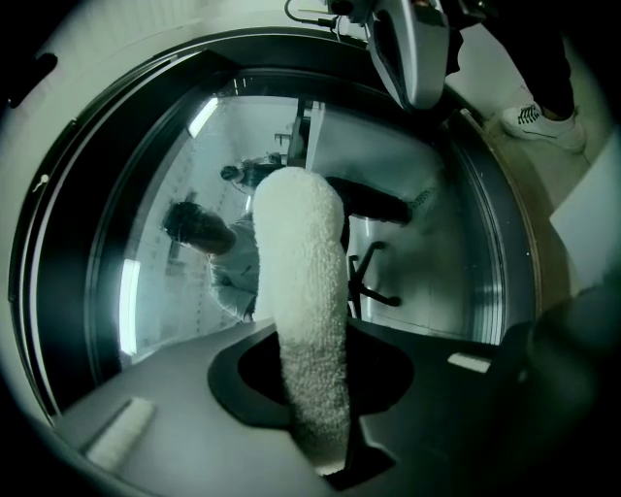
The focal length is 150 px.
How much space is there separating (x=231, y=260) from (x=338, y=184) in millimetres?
495

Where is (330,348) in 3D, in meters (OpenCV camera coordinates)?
(0.011, 0.057, 0.070)

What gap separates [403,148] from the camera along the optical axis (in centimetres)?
44.2

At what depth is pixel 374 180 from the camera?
0.611 meters

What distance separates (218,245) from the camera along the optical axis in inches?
19.60

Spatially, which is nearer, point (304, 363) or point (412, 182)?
point (304, 363)

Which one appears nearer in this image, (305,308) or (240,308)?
(305,308)

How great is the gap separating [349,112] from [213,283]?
2.533ft

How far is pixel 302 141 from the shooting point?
1.351m

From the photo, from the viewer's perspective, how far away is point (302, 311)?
0.077m

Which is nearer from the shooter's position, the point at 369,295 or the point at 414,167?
the point at 414,167

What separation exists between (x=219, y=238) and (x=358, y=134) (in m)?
0.636

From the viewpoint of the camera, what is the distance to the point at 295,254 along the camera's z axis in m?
0.086

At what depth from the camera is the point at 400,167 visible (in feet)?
1.699

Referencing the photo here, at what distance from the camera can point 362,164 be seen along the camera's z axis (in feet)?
1.816

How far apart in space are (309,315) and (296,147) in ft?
5.346

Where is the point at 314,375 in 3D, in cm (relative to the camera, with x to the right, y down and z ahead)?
(0.2, 7.2, 6.6)

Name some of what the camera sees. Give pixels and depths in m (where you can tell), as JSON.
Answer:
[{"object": "glass", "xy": [160, 291]}, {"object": "cloth", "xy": [302, 291], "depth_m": 0.080}]
